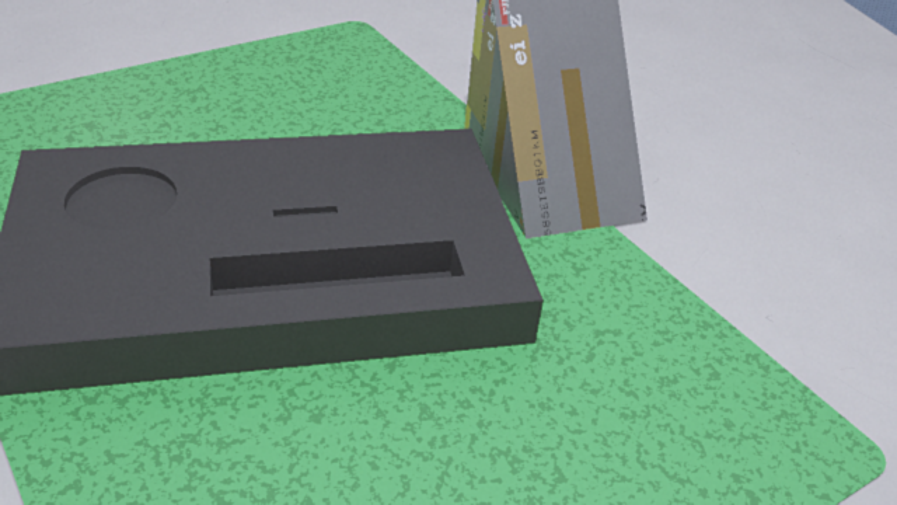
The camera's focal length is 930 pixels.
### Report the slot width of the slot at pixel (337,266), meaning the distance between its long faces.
0.9 inches.

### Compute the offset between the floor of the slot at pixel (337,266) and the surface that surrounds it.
0.7 inches.

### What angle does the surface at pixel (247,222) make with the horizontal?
0 degrees.

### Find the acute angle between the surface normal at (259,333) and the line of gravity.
89 degrees.

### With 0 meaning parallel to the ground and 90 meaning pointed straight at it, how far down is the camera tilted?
39 degrees.

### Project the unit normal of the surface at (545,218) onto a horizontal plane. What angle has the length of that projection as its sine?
51 degrees.

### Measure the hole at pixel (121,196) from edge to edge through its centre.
1.9 inches.

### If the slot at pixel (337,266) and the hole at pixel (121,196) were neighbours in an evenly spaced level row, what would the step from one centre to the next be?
4.2 inches.

